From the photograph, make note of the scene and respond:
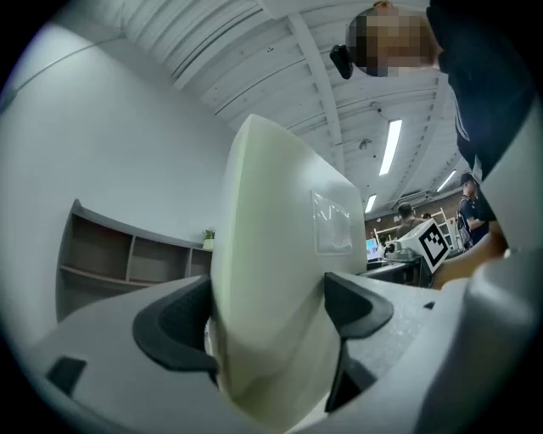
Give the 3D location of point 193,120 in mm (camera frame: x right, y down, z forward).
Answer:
(-899, -1084, 1124)

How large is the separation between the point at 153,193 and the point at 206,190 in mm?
486

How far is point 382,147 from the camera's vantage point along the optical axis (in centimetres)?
202.3

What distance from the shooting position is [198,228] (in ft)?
3.195

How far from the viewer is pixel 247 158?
0.287ft

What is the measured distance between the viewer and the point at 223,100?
1.175 meters

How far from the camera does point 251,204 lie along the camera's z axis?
3.20 inches

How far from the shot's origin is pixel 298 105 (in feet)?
4.464

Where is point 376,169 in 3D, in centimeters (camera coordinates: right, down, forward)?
(268.0, -119.7, 264.9)

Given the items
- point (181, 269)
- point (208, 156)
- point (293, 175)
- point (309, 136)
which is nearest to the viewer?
point (293, 175)

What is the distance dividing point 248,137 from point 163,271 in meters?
1.013

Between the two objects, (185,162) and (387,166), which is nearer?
(185,162)

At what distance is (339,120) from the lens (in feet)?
5.410

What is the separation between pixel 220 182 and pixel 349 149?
2.485m

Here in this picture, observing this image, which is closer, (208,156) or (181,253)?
(181,253)

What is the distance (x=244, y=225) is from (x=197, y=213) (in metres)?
1.113

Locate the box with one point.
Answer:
[271, 280]

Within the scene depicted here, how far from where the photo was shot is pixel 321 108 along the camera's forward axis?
1.425m
